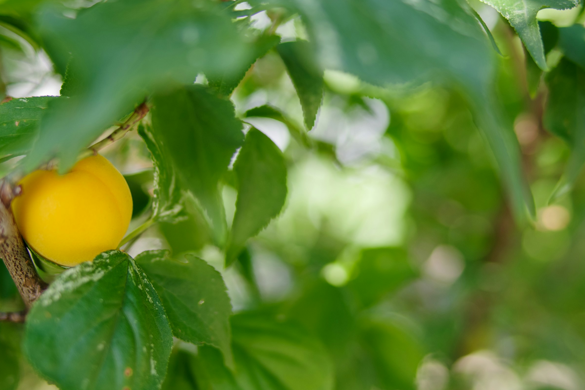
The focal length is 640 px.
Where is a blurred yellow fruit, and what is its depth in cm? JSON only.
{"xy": [74, 211], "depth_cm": 18.7}
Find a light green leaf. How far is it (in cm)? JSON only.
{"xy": [128, 62], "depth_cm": 12.3}
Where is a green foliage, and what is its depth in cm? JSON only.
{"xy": [101, 338], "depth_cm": 17.1}
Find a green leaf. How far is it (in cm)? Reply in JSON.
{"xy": [386, 21], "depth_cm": 13.3}
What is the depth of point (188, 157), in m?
0.17
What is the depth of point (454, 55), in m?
0.12
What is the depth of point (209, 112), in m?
0.17
